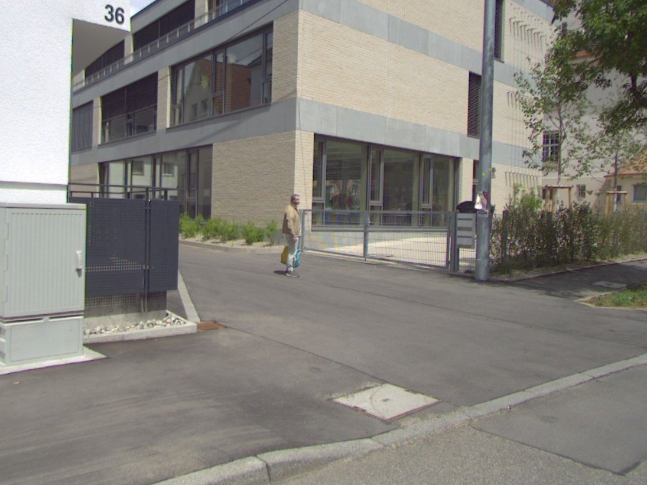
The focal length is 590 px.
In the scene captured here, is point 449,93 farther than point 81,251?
Yes

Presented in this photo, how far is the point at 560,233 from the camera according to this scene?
14.8m

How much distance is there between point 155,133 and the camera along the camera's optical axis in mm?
25125

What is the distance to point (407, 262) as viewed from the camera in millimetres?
15260

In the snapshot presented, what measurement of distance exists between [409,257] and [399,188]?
1193 centimetres

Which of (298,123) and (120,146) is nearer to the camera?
(298,123)

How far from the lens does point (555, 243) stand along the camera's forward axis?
14.9 metres

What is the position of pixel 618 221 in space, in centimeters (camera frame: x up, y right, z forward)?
(63, 839, 1871)

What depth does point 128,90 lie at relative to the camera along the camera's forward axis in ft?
91.6

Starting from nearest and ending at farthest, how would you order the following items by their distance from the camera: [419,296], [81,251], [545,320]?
[81,251] < [545,320] < [419,296]

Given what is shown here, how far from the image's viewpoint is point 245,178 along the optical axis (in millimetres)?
19849

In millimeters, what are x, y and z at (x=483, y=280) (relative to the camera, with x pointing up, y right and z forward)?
(-705, 3109, 12479)

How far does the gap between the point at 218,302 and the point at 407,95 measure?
15386 mm

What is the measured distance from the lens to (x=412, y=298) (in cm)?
1015

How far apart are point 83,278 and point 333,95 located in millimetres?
14322

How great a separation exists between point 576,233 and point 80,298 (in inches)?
521

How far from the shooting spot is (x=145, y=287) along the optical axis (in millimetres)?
6462

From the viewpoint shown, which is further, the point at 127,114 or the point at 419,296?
the point at 127,114

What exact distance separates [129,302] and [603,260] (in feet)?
45.7

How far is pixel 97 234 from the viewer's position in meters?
5.85

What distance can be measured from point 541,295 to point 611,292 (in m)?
1.43

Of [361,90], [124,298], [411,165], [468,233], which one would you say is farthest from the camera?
[411,165]

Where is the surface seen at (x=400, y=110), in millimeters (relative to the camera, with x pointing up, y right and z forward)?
(4609, 2731, 21776)
